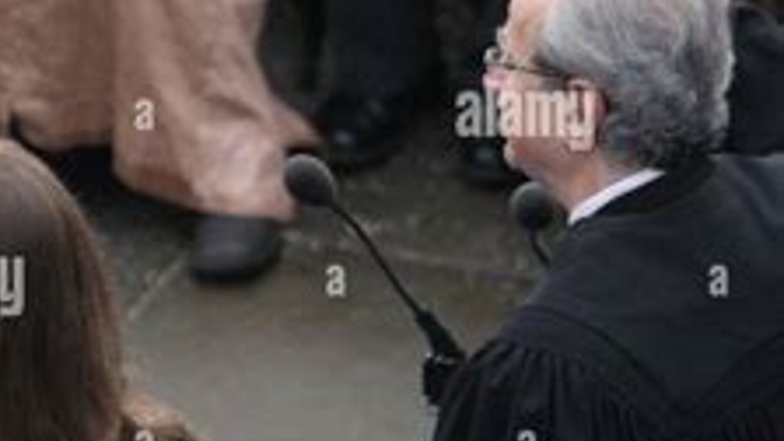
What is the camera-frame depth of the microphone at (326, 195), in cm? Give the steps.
Edges: (297, 153), (449, 384)
Physical span across the line of sight ~ 32.8 cm
Span in the image = sqrt((449 - 297)**2 + (384 - 153)**2) = 277 px
Focal length ~ 7650 px
Distance = focal length * physical span / span in the image = 7650 * 32.8 / 277 = 905.8 cm
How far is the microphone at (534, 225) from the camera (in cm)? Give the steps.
Edges: (510, 194), (548, 260)
Physical span across the line of sight ~ 9.4 cm
Span in the image = sqrt((548 - 510)**2 + (260 - 194)**2) = 76 px
Distance = focal length * physical span / span in the image = 7650 * 9.4 / 76 = 946.2 cm
